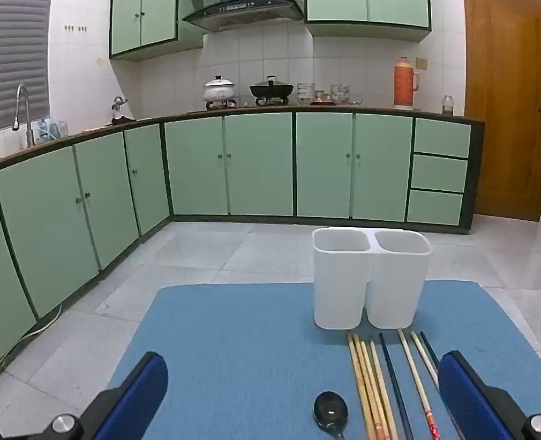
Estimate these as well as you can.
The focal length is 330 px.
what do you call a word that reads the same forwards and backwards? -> a palindrome
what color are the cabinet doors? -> light green
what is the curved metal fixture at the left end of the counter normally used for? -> running water into a sink
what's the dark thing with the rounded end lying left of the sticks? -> it's a black spoon.
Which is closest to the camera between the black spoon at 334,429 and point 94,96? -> black spoon at 334,429
